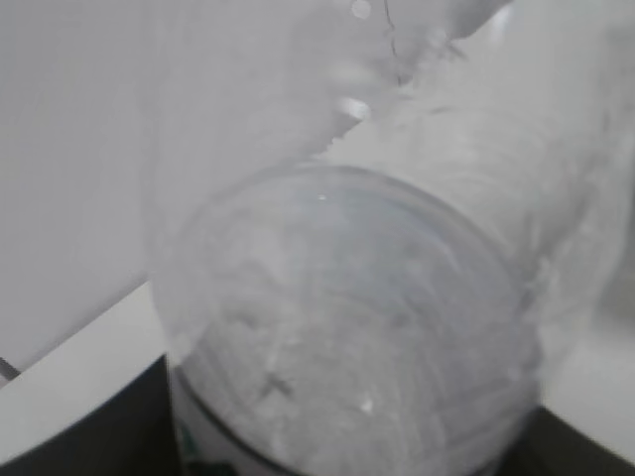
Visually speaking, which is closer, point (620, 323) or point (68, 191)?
point (620, 323)

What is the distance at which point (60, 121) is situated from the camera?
0.937 feet

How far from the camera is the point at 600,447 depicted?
0.242 feet

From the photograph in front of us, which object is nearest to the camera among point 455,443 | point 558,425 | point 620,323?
point 558,425

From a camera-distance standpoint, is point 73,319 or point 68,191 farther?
point 73,319

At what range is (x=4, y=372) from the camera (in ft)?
1.077

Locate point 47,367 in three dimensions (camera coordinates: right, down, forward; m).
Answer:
(-0.184, 0.099, 0.335)

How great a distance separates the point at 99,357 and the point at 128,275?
60 millimetres

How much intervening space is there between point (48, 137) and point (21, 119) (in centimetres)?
1.7

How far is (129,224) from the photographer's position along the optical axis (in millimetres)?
342

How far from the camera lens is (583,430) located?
224 mm

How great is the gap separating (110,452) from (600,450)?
7.1 cm

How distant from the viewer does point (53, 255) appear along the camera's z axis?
12.42 inches

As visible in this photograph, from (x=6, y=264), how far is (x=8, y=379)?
0.090 meters

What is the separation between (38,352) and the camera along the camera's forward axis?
1.107ft

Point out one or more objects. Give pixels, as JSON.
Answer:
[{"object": "clear bottle", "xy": [397, 298]}]

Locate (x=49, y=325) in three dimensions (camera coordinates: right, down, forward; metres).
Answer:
(-0.182, 0.071, 0.334)

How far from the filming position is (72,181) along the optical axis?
0.305m
